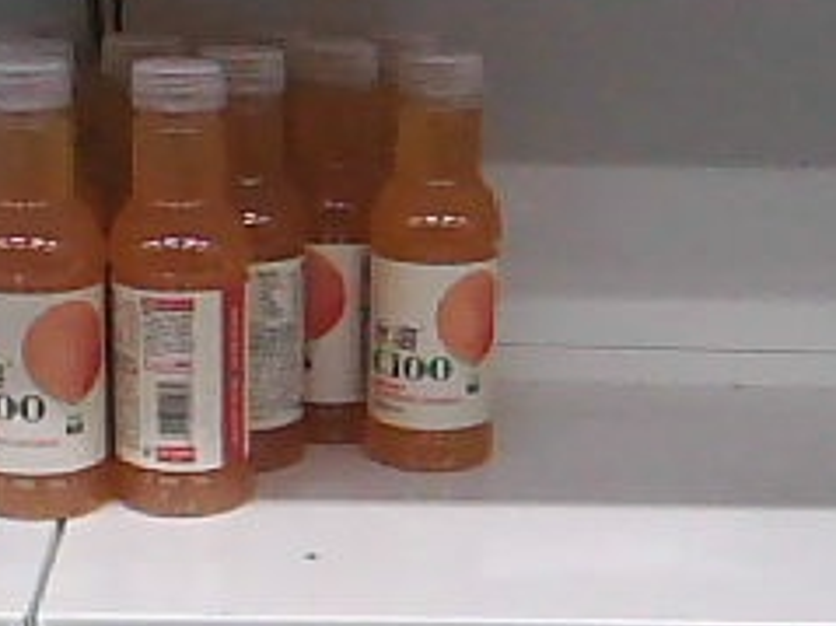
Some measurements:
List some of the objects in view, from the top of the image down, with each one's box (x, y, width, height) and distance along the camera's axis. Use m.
1. orange sauce bottle: [287, 38, 94, 406], 0.840 m
2. orange sauce bottle: [203, 42, 101, 430], 0.799 m
3. orange sauce bottle: [364, 52, 136, 420], 0.819 m
4. orange sauce bottle: [108, 56, 147, 458], 0.751 m

